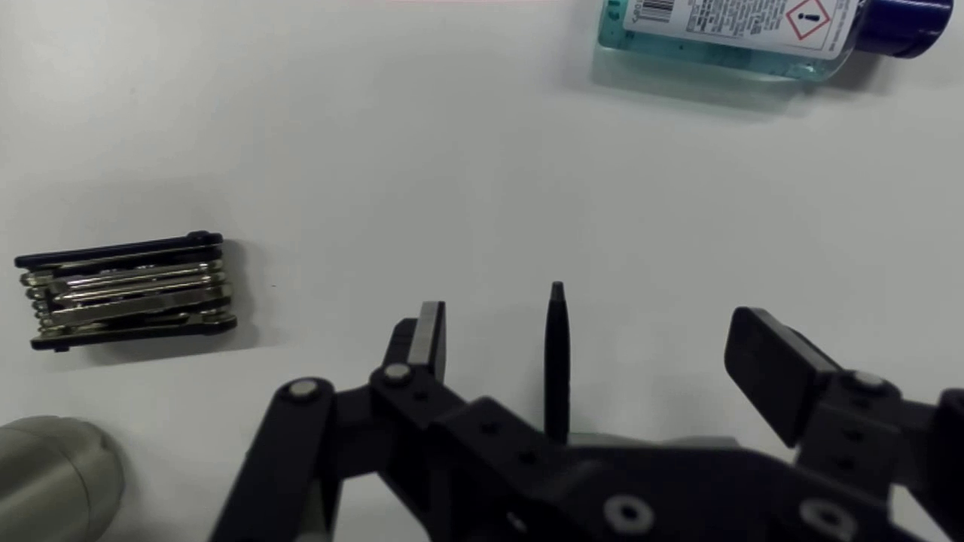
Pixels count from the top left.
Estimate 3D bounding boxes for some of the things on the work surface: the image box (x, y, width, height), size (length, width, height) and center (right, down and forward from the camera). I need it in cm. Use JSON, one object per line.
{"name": "folding multi-tool", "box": [15, 231, 221, 121], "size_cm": [8.5, 4.2, 3.9], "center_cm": [-15.2, 0.9, 22.2]}

